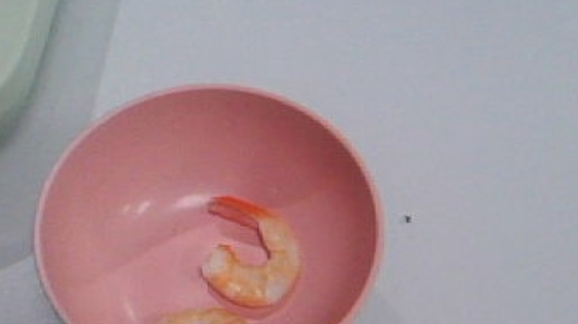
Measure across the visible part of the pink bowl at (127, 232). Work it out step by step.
Real size ~ 13.2 cm
Edges: (35, 237), (381, 237)
Apparent size = 381 - 35 = 346 px
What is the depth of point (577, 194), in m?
0.392
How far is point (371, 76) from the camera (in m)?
0.438
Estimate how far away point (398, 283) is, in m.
0.369
